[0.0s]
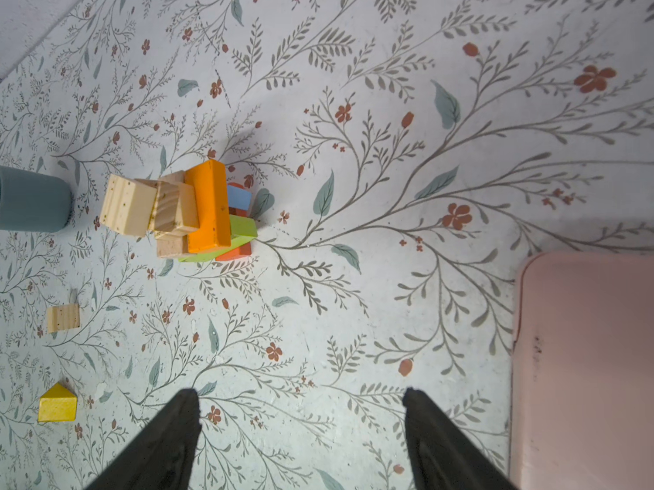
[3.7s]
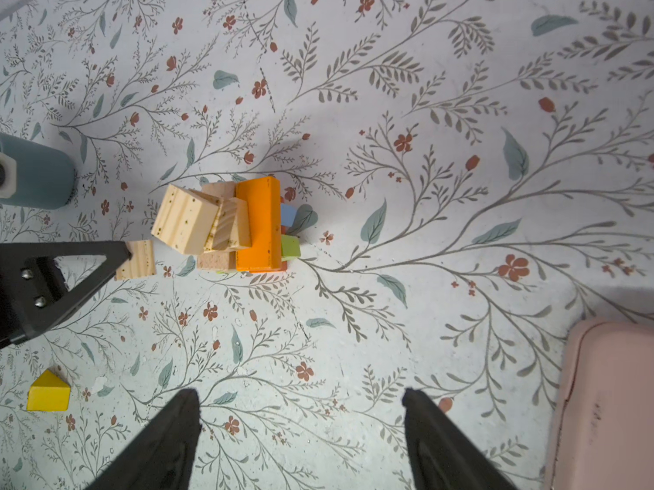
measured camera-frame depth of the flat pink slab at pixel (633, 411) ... 149 mm
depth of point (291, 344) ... 242 mm
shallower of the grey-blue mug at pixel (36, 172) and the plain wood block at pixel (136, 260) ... the plain wood block
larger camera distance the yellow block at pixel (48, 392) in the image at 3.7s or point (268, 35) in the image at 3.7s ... the yellow block at pixel (48, 392) in the image at 3.7s
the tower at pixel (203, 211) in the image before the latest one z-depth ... 194 mm
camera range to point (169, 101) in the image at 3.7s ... 303 mm
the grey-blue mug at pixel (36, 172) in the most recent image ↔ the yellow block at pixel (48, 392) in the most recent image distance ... 248 mm
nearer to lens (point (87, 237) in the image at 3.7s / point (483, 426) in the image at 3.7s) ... point (483, 426) in the image at 3.7s
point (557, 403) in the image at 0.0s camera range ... 138 mm
